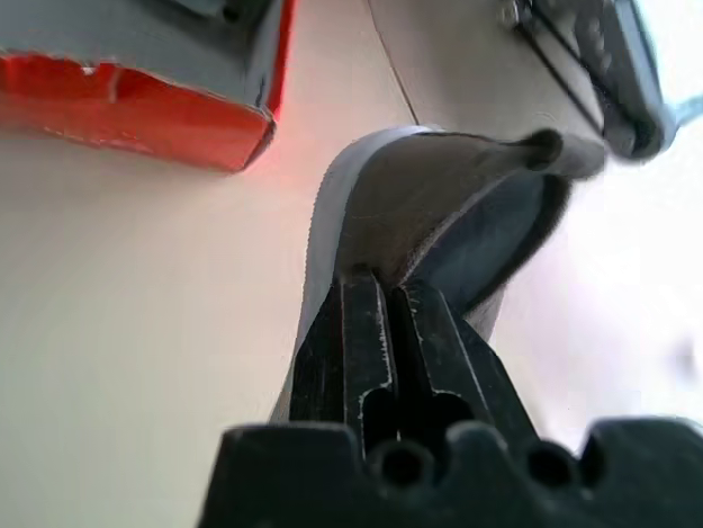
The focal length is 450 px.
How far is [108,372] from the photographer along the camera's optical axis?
0.665 feet

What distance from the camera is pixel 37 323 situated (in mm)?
193

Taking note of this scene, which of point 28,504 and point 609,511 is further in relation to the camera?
point 28,504

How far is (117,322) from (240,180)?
9.1 cm

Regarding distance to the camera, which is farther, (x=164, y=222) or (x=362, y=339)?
(x=164, y=222)

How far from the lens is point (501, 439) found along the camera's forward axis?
0.061 m

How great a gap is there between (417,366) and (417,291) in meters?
0.022

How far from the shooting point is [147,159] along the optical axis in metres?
0.214

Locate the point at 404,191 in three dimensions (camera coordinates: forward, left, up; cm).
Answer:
(11.7, -1.4, 1.9)

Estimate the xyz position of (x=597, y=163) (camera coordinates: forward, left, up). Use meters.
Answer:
(0.120, -0.067, 0.027)

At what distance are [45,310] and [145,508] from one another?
10.2 centimetres

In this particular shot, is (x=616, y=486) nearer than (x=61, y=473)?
Yes

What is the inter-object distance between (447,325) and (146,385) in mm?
181

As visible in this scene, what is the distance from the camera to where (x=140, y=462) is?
205 mm

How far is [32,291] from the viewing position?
0.193 metres

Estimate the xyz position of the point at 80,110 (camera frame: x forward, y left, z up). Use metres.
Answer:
(0.173, 0.107, 0.061)

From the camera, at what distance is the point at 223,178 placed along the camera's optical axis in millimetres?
227

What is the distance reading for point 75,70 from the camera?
0.149m

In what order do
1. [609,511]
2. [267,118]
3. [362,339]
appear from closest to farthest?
[609,511]
[362,339]
[267,118]

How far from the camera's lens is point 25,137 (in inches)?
7.63

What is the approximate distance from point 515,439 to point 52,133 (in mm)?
224

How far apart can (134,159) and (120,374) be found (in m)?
0.102

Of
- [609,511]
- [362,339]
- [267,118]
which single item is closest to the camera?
[609,511]
